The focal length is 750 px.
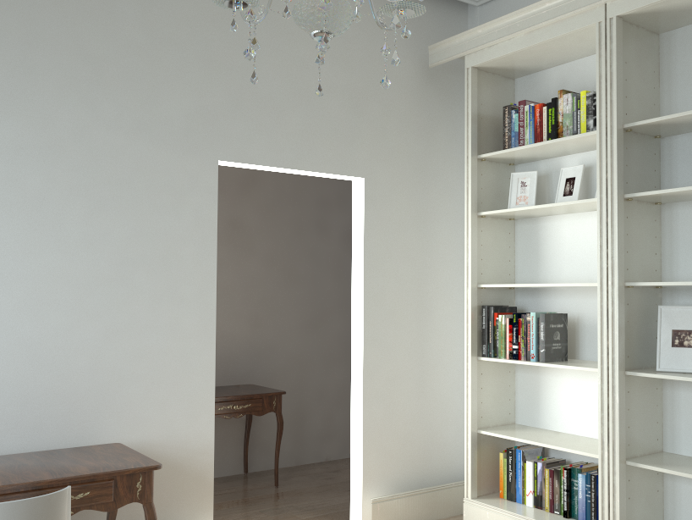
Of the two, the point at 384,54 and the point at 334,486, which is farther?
the point at 334,486

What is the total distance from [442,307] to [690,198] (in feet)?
5.47

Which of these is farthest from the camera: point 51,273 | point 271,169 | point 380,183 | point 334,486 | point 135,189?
point 334,486

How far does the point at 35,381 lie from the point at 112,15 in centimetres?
170

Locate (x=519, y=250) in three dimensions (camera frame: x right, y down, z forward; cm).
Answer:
(103, -6, 440)

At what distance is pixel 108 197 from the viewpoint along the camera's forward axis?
3511mm

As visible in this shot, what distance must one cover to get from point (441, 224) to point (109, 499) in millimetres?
2576

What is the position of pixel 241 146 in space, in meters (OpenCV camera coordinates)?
(-0.54, -0.59, 3.90)

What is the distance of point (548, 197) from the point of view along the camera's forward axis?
4229mm

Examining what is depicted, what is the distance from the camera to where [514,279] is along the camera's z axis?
14.5ft

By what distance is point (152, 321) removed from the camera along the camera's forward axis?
3.60 metres

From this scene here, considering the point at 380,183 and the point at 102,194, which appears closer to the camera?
the point at 102,194

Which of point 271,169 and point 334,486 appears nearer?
point 271,169

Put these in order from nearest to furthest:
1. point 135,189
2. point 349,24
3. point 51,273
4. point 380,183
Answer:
point 349,24 → point 51,273 → point 135,189 → point 380,183

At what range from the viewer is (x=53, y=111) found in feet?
11.1

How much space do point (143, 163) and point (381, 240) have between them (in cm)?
144

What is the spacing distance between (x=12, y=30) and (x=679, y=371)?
3287 mm

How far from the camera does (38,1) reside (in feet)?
11.1

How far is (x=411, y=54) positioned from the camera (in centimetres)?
455

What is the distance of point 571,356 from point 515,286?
52 centimetres

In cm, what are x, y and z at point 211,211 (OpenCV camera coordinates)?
(-67, -24, 379)

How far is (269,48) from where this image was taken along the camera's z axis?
4007 millimetres

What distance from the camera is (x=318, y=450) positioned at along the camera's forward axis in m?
5.97
